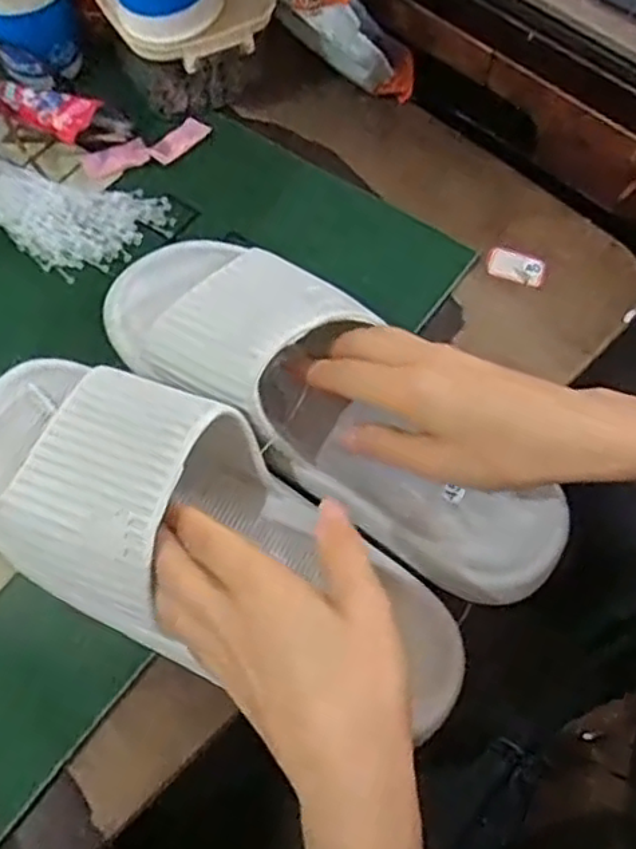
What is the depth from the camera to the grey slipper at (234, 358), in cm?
41.6
